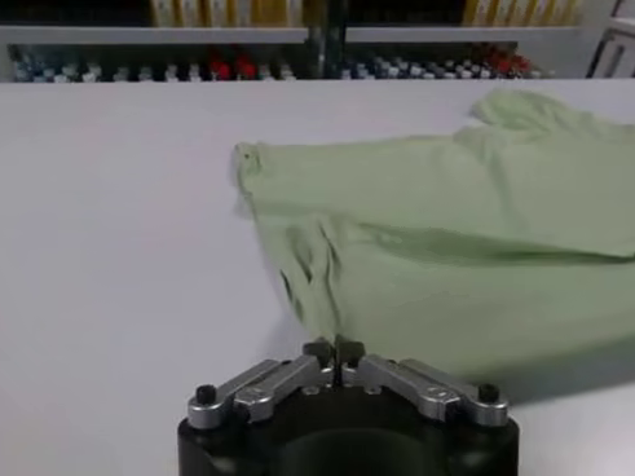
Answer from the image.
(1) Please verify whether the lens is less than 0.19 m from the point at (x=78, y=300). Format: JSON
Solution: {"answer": false}
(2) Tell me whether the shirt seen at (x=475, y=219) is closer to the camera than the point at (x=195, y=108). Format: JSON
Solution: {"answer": true}
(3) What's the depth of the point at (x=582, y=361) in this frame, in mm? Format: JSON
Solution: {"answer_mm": 258}
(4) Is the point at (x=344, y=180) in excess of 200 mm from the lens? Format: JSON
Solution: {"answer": true}
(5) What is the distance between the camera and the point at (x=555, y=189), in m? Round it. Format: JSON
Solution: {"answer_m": 0.41}
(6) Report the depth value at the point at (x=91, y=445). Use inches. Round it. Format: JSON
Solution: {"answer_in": 8}
